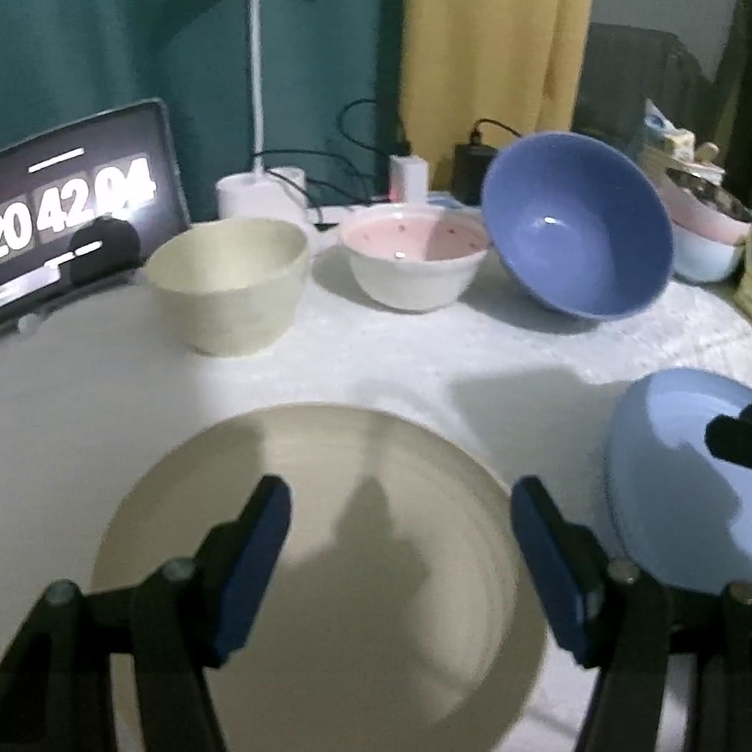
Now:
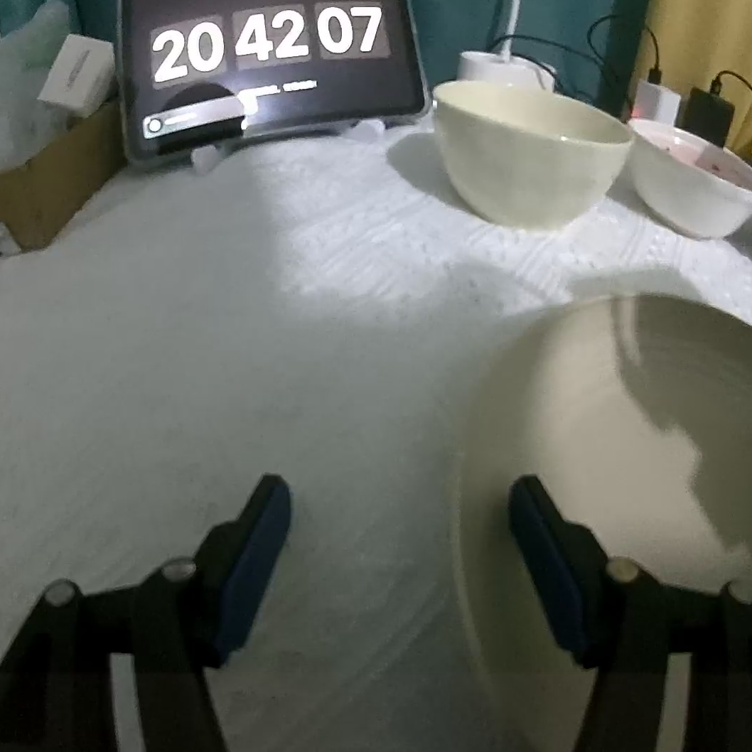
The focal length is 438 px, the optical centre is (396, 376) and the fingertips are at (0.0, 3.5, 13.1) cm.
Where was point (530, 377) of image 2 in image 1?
[161, 497]
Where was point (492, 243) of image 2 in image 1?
[202, 376]
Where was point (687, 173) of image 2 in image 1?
[376, 264]
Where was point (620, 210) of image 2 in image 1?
[341, 306]
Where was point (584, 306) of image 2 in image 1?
[225, 425]
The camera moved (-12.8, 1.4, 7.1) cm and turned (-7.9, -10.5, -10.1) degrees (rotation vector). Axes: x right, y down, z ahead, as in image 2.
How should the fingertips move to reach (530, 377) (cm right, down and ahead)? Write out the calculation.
Same point in image 1: (161, 497)
Lens distortion: too large to triangulate
Depth by eye ~ 14.1 cm
Right of the camera ~ 4.5 cm
Down from the camera ~ 0.1 cm
From the fingertips = (right, down, depth) - fingertips = (4.5, 0.1, 14.1) - (0.0, 3.5, 13.1) = (4.5, -3.4, 1.0) cm
Would the fingertips close on that exact spot? no
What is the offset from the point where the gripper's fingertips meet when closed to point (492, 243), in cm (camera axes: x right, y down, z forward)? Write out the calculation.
Same point in image 1: (202, 376)
Lens distortion: too large to triangulate
Depth by eye ~ 22.3 cm
Right of the camera ~ 5.1 cm
Down from the camera ~ -7.1 cm
From the fingertips = (right, down, depth) - fingertips = (5.1, -7.1, 22.3) - (0.0, 3.5, 13.1) = (5.1, -10.6, 9.2) cm
Would the fingertips close on that exact spot? no
